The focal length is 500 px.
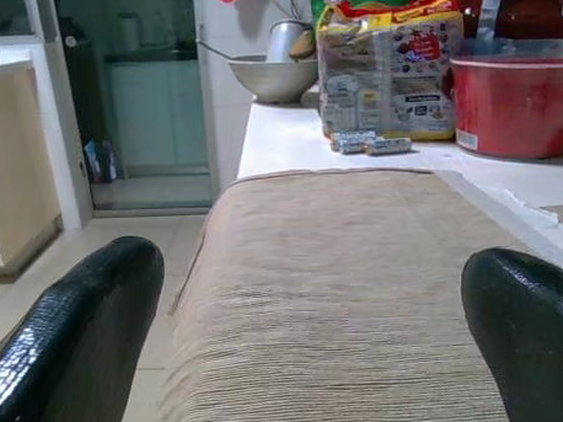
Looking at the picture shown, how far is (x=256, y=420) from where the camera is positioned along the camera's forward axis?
16.3cm

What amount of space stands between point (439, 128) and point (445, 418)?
0.41m

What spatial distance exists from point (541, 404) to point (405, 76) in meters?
0.48

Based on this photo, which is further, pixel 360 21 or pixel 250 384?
pixel 360 21

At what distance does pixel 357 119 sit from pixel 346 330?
366 millimetres

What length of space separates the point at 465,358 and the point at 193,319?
120 mm

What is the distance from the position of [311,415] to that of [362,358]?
0.04 meters

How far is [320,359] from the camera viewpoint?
19.2 centimetres

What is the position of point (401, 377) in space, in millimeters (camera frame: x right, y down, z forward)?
(44, 61, 183)

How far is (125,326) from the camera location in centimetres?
8.4

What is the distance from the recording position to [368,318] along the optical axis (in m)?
0.22

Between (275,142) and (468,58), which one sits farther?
(275,142)

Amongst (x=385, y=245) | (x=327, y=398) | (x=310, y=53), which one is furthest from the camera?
(x=310, y=53)

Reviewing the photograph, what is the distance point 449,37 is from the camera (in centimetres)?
50.1

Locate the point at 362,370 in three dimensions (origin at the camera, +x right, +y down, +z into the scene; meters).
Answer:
(0.030, 0.060, 0.186)

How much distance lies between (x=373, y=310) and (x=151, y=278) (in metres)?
0.15

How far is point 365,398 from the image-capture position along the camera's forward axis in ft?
0.57

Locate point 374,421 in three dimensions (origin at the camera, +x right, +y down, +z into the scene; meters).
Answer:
(0.031, 0.069, 0.162)

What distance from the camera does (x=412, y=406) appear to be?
0.552 ft

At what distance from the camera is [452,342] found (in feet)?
0.66

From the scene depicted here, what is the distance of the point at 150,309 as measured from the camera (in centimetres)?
9.8

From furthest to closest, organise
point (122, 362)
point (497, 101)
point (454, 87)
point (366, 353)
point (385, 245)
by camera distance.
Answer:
point (454, 87) → point (497, 101) → point (385, 245) → point (366, 353) → point (122, 362)
